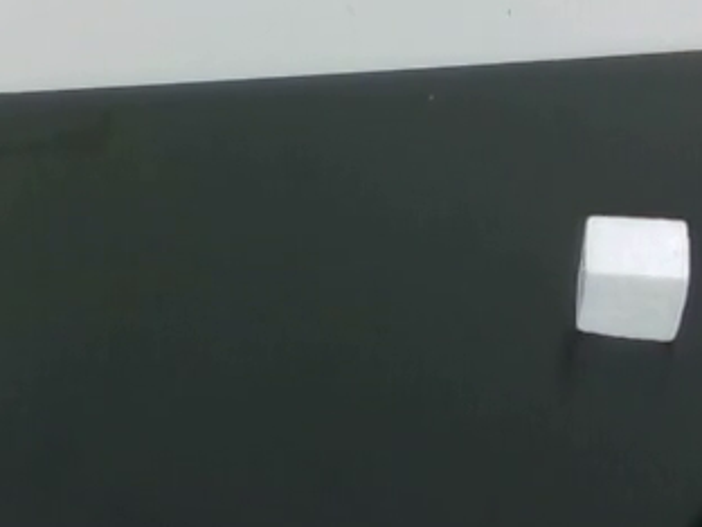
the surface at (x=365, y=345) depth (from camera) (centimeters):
49
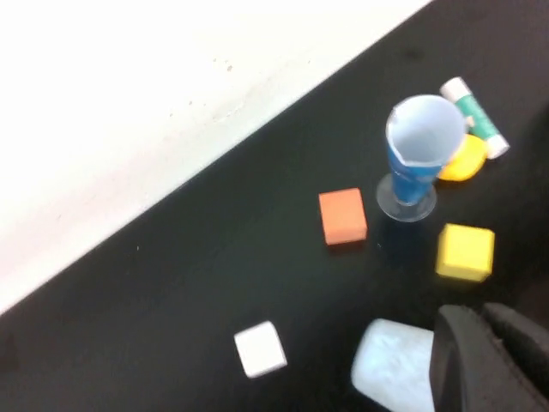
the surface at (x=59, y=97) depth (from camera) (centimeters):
38
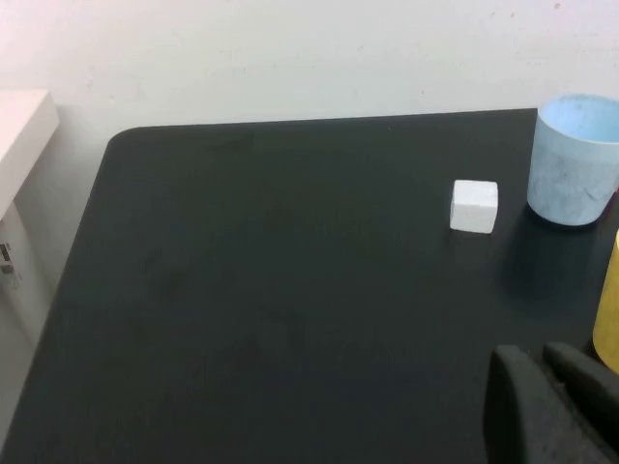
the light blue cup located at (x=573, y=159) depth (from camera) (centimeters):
45
